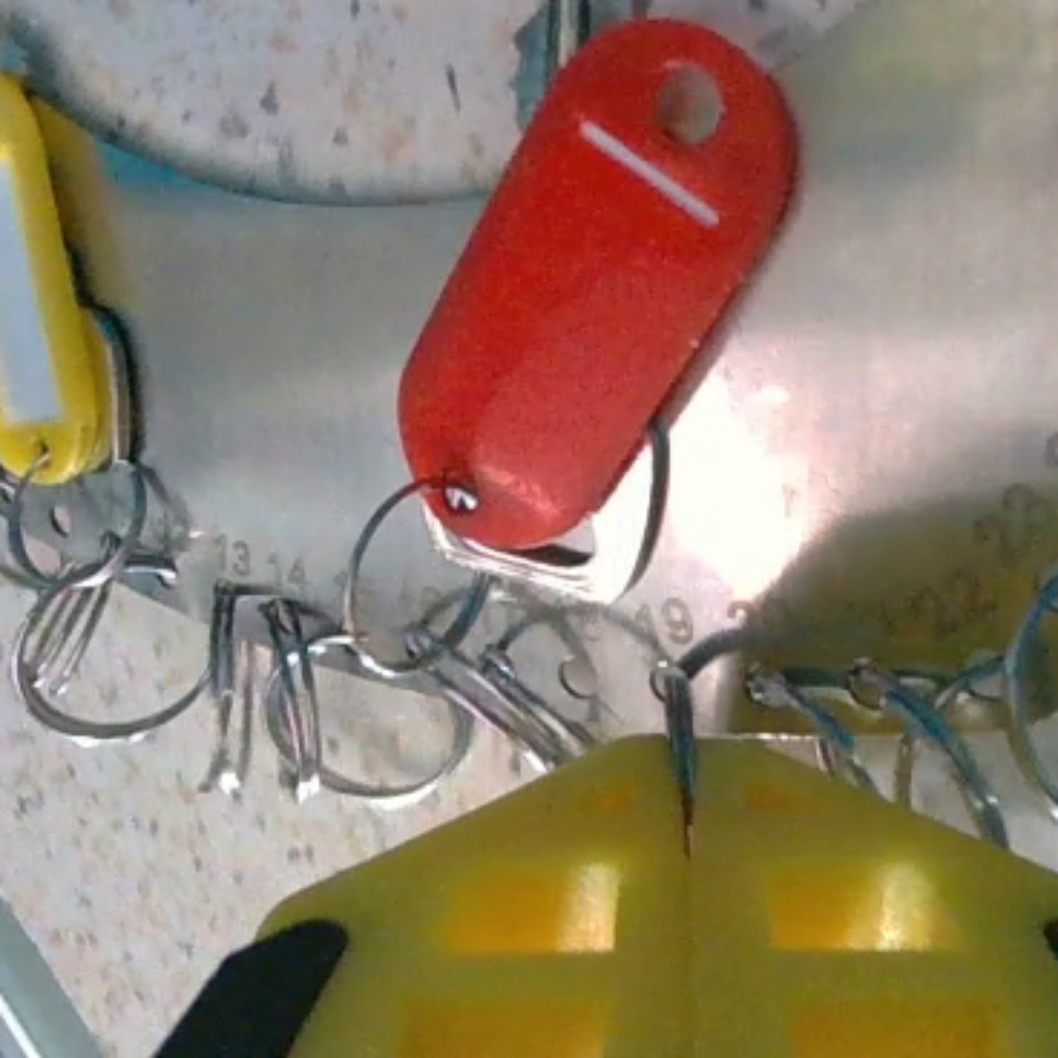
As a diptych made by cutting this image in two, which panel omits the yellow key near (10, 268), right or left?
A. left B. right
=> B
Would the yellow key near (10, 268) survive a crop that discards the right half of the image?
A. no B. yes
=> B
